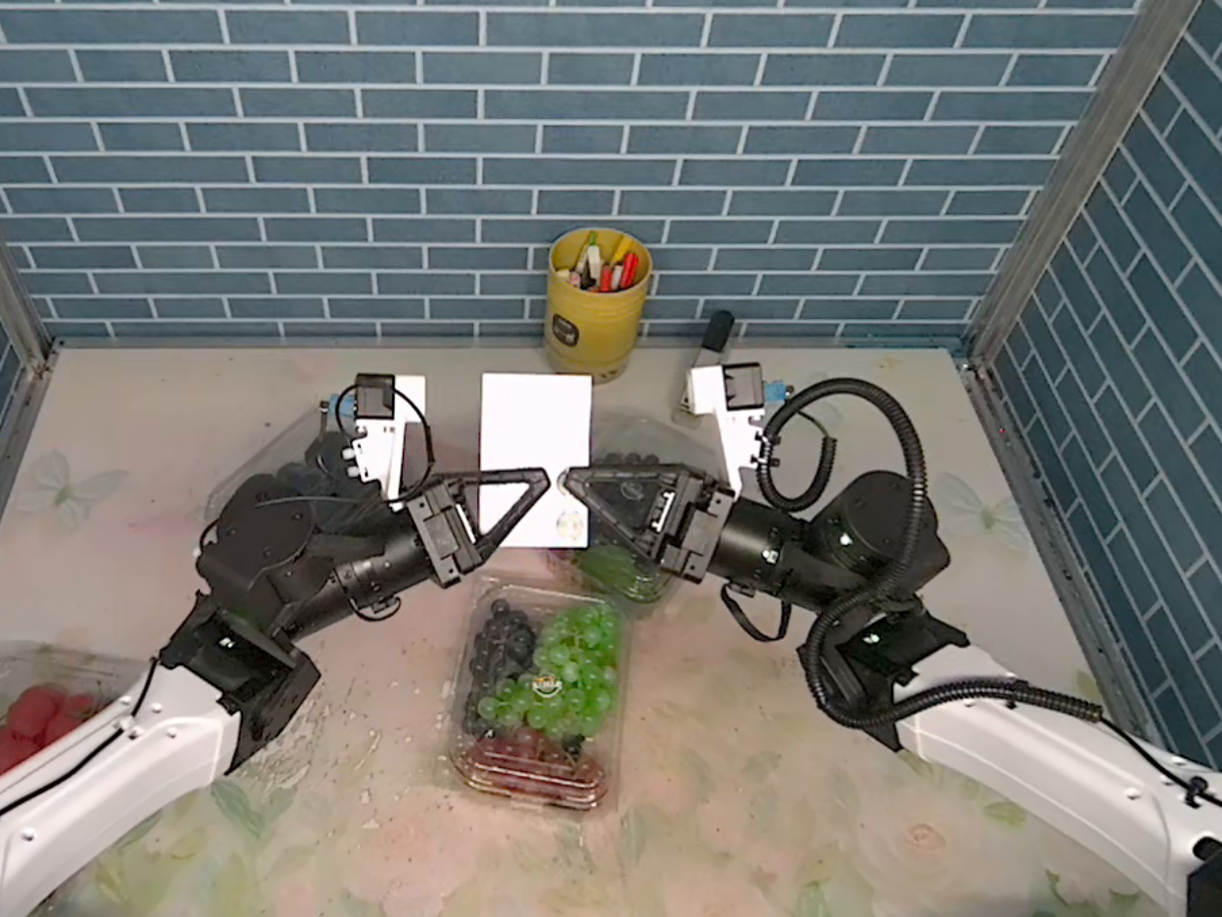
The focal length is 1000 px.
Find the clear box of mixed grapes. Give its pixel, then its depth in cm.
(542, 671), 87.3 cm
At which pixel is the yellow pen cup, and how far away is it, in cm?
(596, 291), 109.9 cm
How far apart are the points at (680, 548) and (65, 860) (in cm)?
38.8
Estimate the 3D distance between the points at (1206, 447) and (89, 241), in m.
1.160
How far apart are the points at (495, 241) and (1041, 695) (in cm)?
77.3
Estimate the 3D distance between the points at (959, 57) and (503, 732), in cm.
78.8
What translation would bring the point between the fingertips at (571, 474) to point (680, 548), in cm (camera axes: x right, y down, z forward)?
6.5, 4.5, -5.1
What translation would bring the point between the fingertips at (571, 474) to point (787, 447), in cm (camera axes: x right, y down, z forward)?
14.7, -1.9, -0.7
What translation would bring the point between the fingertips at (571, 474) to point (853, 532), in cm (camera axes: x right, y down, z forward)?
15.5, 3.0, -10.5
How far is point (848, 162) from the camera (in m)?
1.079
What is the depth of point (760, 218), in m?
1.136
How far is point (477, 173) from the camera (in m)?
1.087
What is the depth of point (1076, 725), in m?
0.531
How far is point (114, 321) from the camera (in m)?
1.257
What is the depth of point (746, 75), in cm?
100.2
